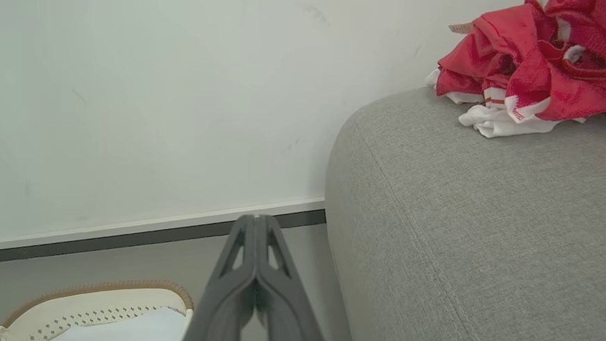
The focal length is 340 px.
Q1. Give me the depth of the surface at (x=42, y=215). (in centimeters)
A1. About 68cm.

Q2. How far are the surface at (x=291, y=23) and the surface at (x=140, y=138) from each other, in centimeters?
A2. My estimate is 34cm.

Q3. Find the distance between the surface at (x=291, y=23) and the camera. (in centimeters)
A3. Depth: 56cm.

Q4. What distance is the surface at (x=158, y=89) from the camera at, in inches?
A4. Depth: 23in.

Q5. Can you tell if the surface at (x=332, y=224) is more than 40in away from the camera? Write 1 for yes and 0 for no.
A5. 0

